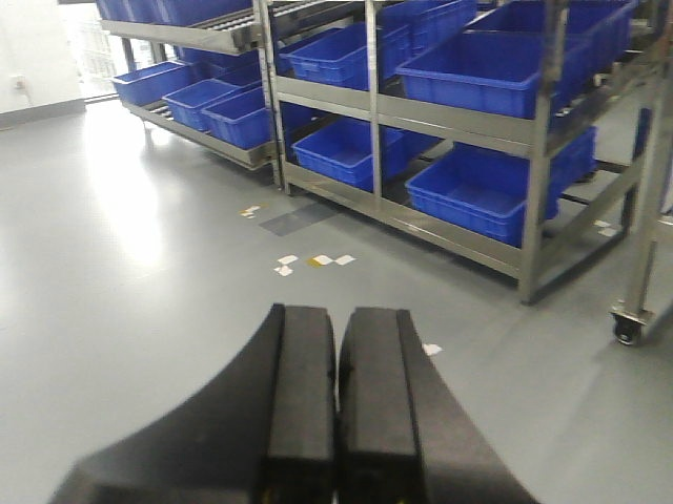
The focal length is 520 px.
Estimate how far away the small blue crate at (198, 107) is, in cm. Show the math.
True size ≈ 40.6 cm
Edges: (173, 118), (240, 90)
Apparent size = √((240 − 173)² + (118 − 90)²) = 73 px
Depth = focal length × true size ÷ apparent size = 520 × 40.6 ÷ 73 = 289.2 cm
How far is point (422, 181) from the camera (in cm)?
198.2
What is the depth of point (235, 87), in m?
2.997
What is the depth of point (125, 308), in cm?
179.9
